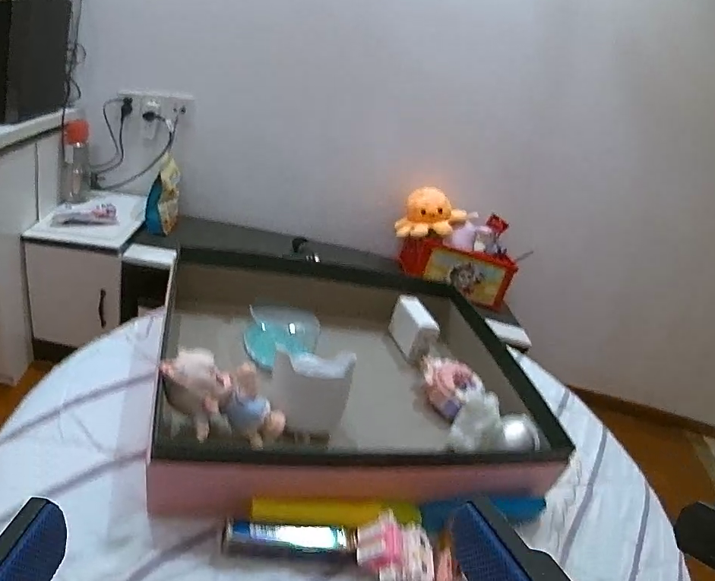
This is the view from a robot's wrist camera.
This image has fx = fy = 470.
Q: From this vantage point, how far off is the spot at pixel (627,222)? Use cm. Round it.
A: 162 cm
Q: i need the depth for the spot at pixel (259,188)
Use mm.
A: 1456 mm
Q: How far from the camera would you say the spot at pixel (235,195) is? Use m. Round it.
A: 1.46 m
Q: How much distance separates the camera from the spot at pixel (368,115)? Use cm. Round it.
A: 139 cm
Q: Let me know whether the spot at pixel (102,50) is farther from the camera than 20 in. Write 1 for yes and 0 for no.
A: 1
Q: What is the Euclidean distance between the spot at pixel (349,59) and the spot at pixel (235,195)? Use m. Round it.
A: 0.57 m
